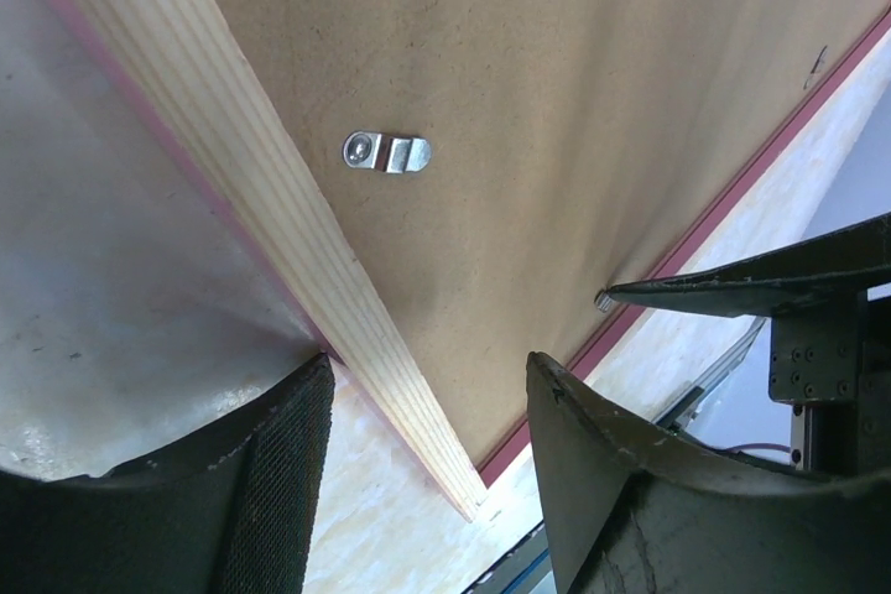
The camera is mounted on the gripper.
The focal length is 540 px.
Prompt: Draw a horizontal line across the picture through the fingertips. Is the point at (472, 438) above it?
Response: No.

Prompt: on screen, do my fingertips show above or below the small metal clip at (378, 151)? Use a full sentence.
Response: In the photo, the fingertips are below the small metal clip at (378, 151).

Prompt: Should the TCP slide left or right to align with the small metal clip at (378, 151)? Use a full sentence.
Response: The small metal clip at (378, 151) lies to the gripper's left.

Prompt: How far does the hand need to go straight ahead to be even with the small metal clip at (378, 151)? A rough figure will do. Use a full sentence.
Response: To be level with the small metal clip at (378, 151), the gripper must still advance 1 inch.

